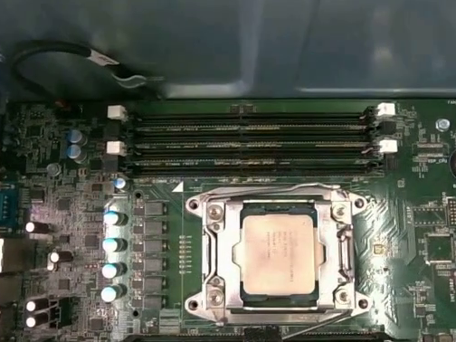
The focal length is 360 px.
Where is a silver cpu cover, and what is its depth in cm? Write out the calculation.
Position in the image: (286, 253)
Opposite edges: (202, 255), (353, 252)
Apparent span = sqrt((353 - 202)^2 + (255 - 252)^2) = 151 px
Real span ≈ 8.3 cm
Depth = focal length * real span / apparent span = 360 * 8.3 / 151 = 19.8 cm
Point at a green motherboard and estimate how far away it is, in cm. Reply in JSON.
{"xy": [441, 257], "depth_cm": 20.2}
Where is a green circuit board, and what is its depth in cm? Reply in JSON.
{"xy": [431, 228], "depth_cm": 20.4}
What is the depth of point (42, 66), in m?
0.171
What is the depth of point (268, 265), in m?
0.193
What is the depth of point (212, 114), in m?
0.206
